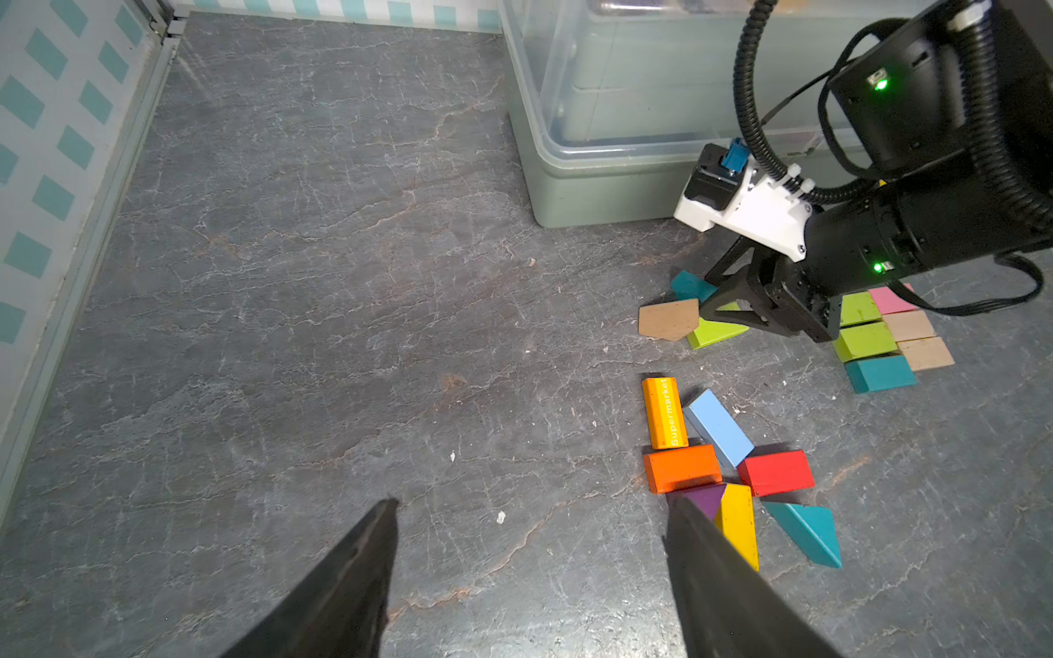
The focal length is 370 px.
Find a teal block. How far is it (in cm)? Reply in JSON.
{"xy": [806, 524], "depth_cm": 29.5}
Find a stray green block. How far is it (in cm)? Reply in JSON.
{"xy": [864, 341], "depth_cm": 38.2}
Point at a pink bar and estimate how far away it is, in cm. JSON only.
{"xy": [886, 309], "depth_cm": 40.1}
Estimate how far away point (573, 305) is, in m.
0.371
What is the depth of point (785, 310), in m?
0.263
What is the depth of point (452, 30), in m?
0.494
